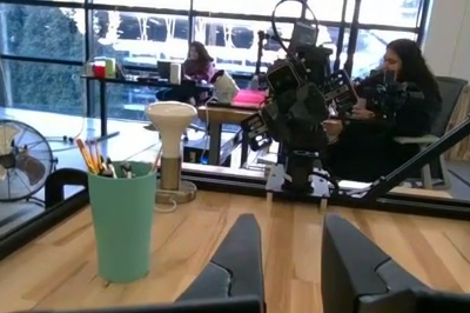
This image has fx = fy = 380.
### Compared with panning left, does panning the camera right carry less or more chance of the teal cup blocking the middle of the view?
less

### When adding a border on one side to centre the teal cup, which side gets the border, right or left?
left

